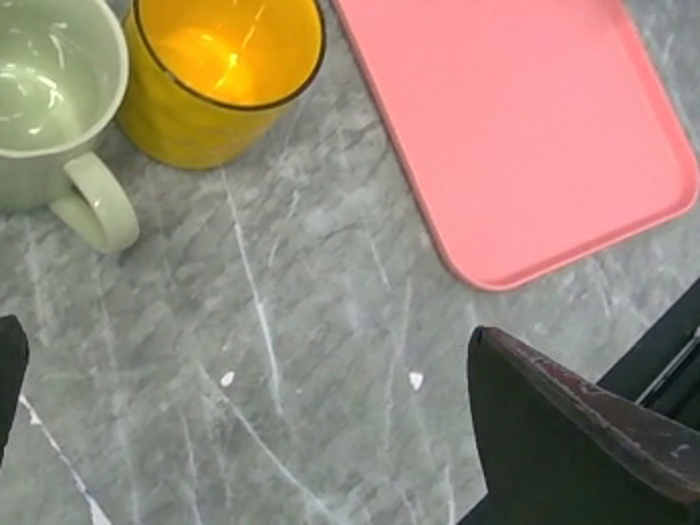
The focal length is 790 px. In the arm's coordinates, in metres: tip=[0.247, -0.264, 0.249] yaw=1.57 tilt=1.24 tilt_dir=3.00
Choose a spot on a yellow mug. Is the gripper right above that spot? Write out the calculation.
Yellow mug: at (224, 25)
Where the gripper would land: (70, 440)
Error right in the image ≈ 0.053 m
Error up in the image ≈ 0.208 m
Image right, in the arm's axes = (cos(yaw), sin(yaw)) = (cos(1.57), sin(1.57)) = (0.001, 1.000)
Image up, in the arm's axes = (-sin(yaw), cos(yaw)) = (-1.000, 0.001)
Move = error right × image right + error up × image up = 0.053 × (0.001, 1.000) + 0.208 × (-1.000, 0.001) = (-0.208, 0.053) m
Goal = tip + move = (0.247, -0.264) + (-0.208, 0.053) = (0.039, -0.211) m
Distance to move = √((-0.208)² + 0.053²) = 0.215 m
Lined up (within 0.02 m)? 0.215 ≥ 0.02, so no
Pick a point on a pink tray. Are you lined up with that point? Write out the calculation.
Pink tray: at (529, 116)
Where the gripper would land: (70, 440)
Error right in the image ≈ 0.265 m
Error up in the image ≈ 0.213 m
Image right, in the arm's axes = (cos(yaw), sin(yaw)) = (cos(1.57), sin(1.57)) = (0.001, 1.000)
Image up, in the arm's axes = (-sin(yaw), cos(yaw)) = (-1.000, 0.001)
Move = error right × image right + error up × image up = 0.265 × (0.001, 1.000) + 0.213 × (-1.000, 0.001) = (-0.213, 0.265) m
Goal = tip + move = (0.247, -0.264) + (-0.213, 0.265) = (0.034, 0.001) m
Distance to move = √((-0.213)² + 0.265²) = 0.340 m
Lined up (within 0.02 m)? 0.340 ≥ 0.02, so no
